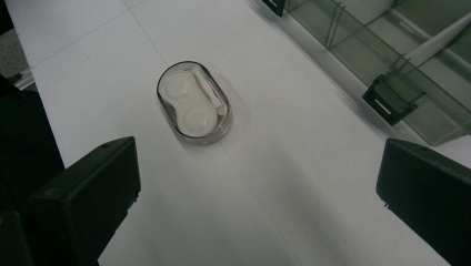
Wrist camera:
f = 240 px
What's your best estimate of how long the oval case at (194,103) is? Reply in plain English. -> I make the oval case at (194,103) about 6.4 centimetres.
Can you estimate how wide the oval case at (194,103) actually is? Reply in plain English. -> I'd estimate 4.2 centimetres.
